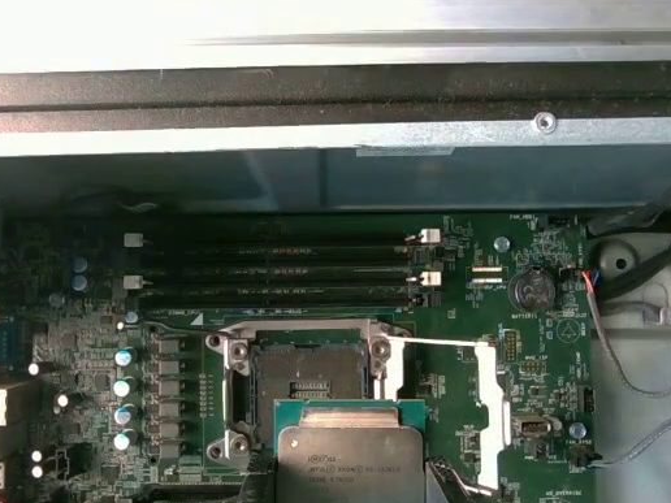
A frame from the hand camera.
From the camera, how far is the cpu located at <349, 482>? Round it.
0.14 m.
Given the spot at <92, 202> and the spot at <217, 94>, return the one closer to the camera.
The spot at <217, 94>.
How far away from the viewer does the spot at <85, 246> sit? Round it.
0.26 m.
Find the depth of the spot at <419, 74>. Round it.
0.12 m.
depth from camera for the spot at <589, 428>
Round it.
0.26 m.
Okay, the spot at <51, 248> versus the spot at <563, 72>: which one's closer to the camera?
The spot at <563, 72>.
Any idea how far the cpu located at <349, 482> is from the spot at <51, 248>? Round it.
0.20 m.
